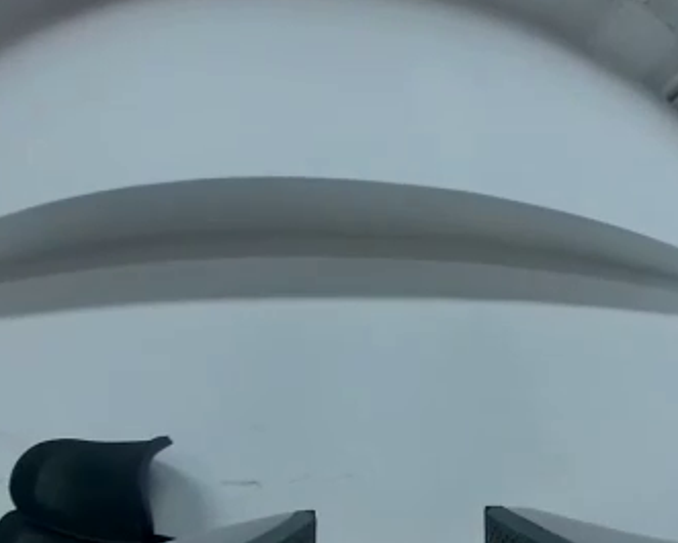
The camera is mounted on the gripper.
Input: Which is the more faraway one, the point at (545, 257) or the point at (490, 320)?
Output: The point at (545, 257).
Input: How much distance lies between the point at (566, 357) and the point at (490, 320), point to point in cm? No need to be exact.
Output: Approx. 22 cm.
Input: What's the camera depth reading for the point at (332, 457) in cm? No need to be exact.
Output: Approx. 48 cm.
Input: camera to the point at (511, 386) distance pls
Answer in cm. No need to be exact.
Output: Approx. 55 cm.
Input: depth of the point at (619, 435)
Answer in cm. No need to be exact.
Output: Approx. 49 cm.
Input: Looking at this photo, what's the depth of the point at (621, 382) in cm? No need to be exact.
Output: Approx. 56 cm.
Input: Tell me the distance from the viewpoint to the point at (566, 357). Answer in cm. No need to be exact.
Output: Approx. 59 cm.
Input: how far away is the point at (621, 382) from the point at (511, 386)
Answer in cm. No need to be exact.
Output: Approx. 38 cm.
